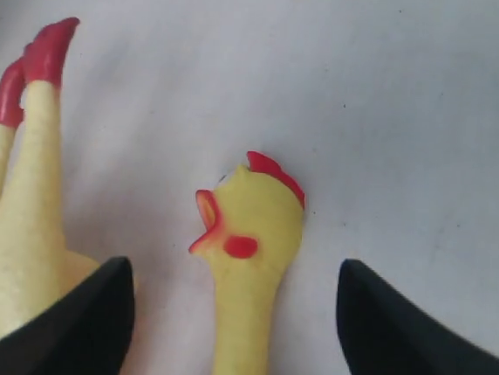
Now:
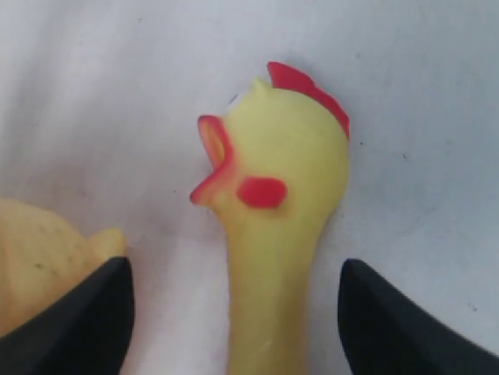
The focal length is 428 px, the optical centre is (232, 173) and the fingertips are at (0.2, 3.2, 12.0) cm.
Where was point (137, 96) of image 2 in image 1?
[147, 172]
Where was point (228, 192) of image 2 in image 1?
[216, 246]
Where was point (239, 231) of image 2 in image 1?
[223, 275]
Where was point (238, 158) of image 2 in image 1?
[225, 221]
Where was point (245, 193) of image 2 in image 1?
[229, 247]
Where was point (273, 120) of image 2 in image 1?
[250, 194]
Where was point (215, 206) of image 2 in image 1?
[207, 256]
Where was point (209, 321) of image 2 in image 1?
[196, 348]
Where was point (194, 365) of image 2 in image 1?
out of view
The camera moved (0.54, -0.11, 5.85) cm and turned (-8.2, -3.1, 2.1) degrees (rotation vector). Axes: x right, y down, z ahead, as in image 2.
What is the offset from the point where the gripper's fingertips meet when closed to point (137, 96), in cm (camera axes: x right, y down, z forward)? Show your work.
In image 1: (147, 172)
Lens distortion: small
Corrected for the turn = (147, 172) rotated by (8.2, 3.1, -2.1) degrees = (169, 113)
Disparity in x = 169 - 137 = 32 px
Pixels from centre = 169 - 232 = -63 px
Depth = (focal length × move right - pixels from centre × move ahead) / disparity = (428 × 0.54 - (-63) × 5.85) / 32 = (231.12 - (-368.55)) / 32 = 599.67 / 32 = 18.7 cm
Right of the camera = (x - centre x) × depth / focal length = (137 - 232) × 18.7 / 428 = -4.2 cm
Down from the camera = (y - centre y) × depth / focal length = (96 - 173) × 18.7 / 428 = -3.4 cm
Offset = (right, down, depth) - fingertips = (-4.2, -3.4, 18.7) - (0.2, 3.2, 12.0) = (-4.4, -6.6, 6.7) cm
Between the fingers? no
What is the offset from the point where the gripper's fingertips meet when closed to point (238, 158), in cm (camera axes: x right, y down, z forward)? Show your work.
In image 1: (225, 221)
Lens distortion: small
Corrected for the turn = (225, 221) rotated by (8.2, 3.1, -2.1) degrees = (249, 159)
Disparity in x = 249 - 238 = 11 px
Pixels from centre = 249 - 232 = 17 px
Depth = (focal length × move right - pixels from centre × move ahead) / disparity = (428 × 0.54 - 17 × 5.85) / 11 = (231.12 - 99.45) / 11 = 131.67 / 11 = 12.0 cm
Right of the camera = (x - centre x) × depth / focal length = (238 - 232) × 12.0 / 428 = 0.2 cm
Down from the camera = (y - centre y) × depth / focal length = (158 - 173) × 12.0 / 428 = -0.4 cm
Offset = (right, down, depth) - fingertips = (0.2, -0.4, 12.0) - (0.2, 3.2, 12.0) = (0.0, -3.6, 0.0) cm
Between the fingers? no
